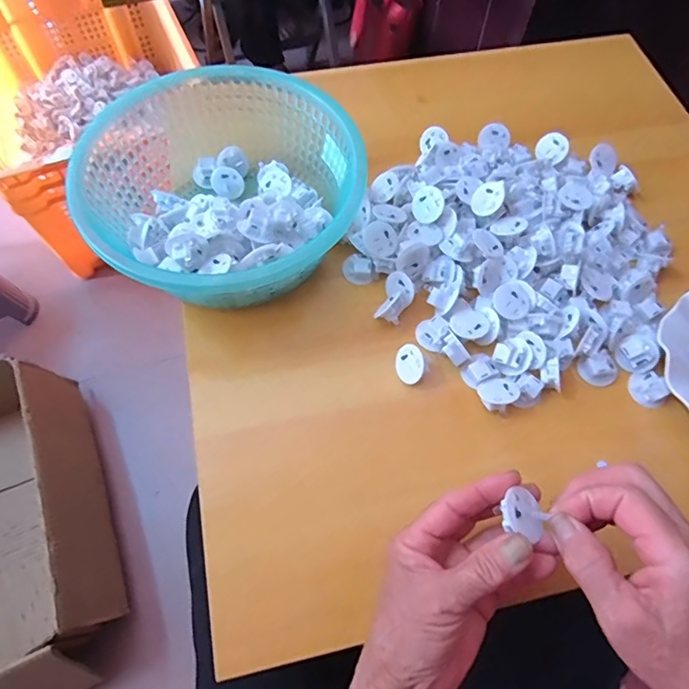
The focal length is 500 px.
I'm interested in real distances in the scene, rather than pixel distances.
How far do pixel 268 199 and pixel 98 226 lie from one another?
0.147 m

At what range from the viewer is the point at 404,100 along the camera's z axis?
0.587m

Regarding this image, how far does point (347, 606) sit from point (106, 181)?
0.403 metres

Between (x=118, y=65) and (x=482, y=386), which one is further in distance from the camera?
(x=118, y=65)

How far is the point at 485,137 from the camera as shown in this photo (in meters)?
0.539

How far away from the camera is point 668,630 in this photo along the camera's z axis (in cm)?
24.6

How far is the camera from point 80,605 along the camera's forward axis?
26.85 inches

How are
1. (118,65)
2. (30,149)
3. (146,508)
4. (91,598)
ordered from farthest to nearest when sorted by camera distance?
(118,65) → (30,149) → (146,508) → (91,598)

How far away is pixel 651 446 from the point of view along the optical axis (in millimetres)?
426

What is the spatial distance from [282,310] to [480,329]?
0.180 metres

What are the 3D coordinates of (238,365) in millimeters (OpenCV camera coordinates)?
(-91, 19, 436)

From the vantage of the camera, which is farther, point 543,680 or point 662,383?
point 543,680

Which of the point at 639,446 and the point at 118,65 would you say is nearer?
the point at 639,446

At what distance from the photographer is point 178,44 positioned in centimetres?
98.4

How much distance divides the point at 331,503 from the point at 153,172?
35.9cm

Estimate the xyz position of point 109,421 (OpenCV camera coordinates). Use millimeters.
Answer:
(-433, 141, 928)

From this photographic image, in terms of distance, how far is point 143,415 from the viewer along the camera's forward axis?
103.2 cm

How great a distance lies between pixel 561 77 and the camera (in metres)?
0.602

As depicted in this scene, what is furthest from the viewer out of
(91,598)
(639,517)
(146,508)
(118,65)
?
(118,65)

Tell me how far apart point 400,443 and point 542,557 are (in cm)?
14.3

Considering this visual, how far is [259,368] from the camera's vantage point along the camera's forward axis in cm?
43.2

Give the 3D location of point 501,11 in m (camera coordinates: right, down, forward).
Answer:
(0.253, -0.537, 0.812)

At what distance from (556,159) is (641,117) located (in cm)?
14.6
